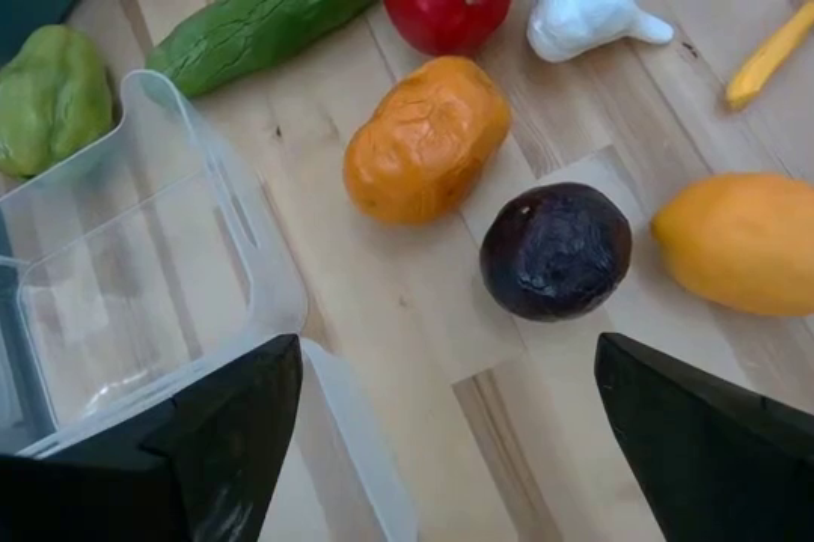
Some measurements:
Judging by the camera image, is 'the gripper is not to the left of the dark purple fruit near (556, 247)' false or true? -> False
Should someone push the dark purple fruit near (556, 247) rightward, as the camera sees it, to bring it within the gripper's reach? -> No
